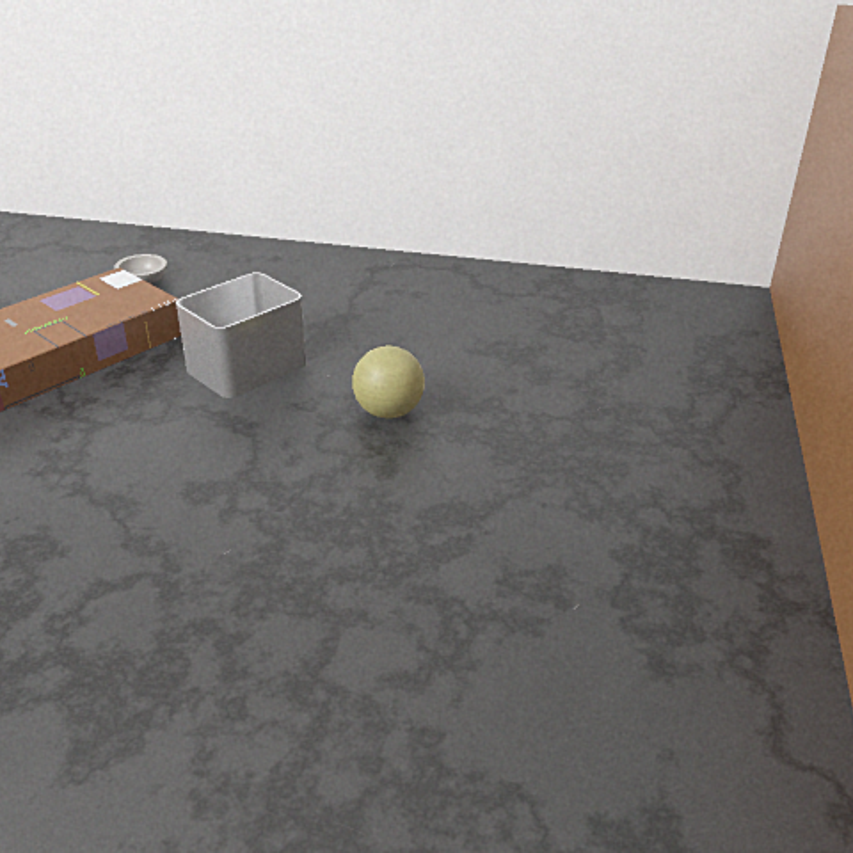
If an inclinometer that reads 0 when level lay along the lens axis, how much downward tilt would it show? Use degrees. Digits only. 35
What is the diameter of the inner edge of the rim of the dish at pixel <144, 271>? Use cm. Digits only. 4.2
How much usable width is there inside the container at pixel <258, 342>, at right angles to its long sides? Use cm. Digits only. 6.4
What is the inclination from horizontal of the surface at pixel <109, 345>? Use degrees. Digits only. 90
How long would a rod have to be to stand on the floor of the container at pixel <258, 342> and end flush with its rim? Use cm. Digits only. 6.3
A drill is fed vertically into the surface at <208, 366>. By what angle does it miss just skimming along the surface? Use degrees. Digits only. 0
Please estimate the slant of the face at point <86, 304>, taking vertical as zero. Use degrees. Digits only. 90
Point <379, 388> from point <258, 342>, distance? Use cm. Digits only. 12.0
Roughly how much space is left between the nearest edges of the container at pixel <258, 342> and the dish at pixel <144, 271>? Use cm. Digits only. 15.3
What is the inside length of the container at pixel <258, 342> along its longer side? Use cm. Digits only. 8.3
